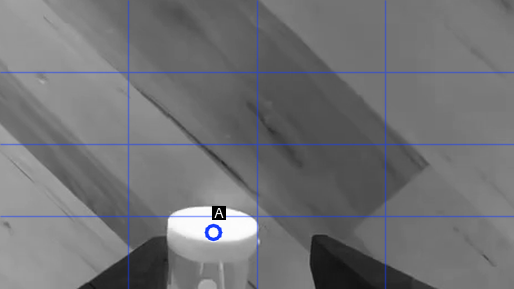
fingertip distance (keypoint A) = 1.3 cm
